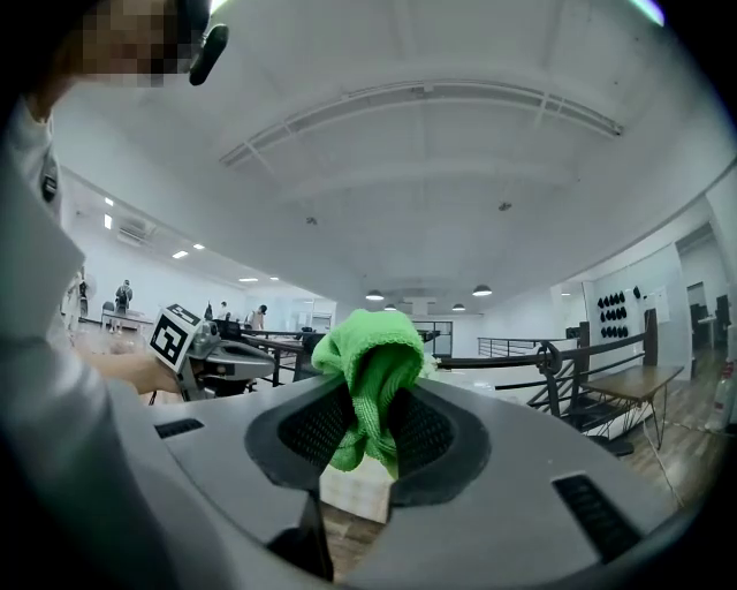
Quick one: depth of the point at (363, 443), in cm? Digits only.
9
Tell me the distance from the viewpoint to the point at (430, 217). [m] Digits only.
3.27
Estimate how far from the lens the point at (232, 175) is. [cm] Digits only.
204
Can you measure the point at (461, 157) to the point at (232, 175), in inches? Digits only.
140
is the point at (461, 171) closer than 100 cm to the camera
No.
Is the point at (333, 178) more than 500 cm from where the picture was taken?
No.
